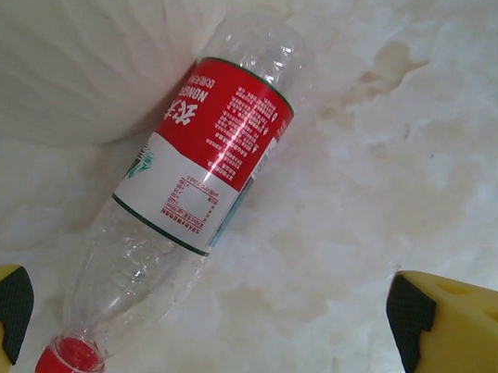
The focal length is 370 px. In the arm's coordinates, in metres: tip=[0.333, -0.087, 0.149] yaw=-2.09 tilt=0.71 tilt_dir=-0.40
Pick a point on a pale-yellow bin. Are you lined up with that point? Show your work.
Pale-yellow bin: pixel (55, 31)
Spot straight below the gripper: (231, 263)
Error right in the picture ≈ -0.050 m
Error up in the picture ≈ 0.077 m
Picture right, in the arm's axes = (cos(yaw), sin(yaw)) = (cos(-2.09), sin(-2.09)) = (-0.496, -0.868)
Picture up, in the arm's axes = (-sin(yaw), cos(yaw)) = (0.868, -0.496)
Move = error right × picture right + error up × picture up = -0.050 × (-0.496, -0.868) + 0.077 × (0.868, -0.496) = (0.092, 0.005) m
Target = tip + move = (0.333, -0.087) + (0.092, 0.005) = (0.425, -0.082) m
Distance to move = √(0.092² + 0.005²) = 0.092 m
Lined up (within 0.02 m)? 0.092 ≥ 0.02, so no
